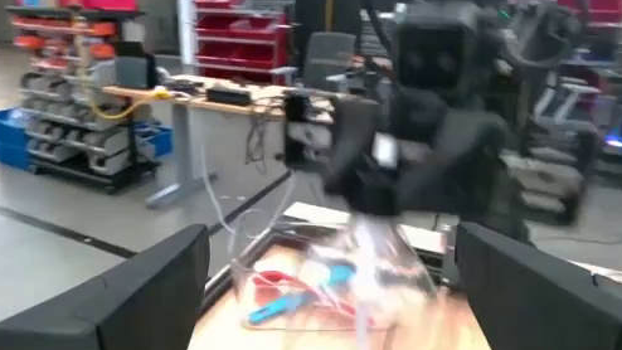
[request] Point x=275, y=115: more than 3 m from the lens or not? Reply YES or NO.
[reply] NO
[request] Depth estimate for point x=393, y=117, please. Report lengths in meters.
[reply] Somewhere near 0.25 m.
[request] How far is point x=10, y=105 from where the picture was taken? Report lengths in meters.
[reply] Maybe 4.61 m.
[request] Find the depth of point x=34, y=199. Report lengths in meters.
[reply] 2.72 m or so.
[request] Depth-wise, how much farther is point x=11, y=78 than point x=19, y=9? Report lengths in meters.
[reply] 2.52 m, approximately.
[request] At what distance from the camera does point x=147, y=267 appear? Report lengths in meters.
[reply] It's roughly 0.08 m from the lens.
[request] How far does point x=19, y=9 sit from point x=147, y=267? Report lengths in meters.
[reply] Approximately 3.46 m.
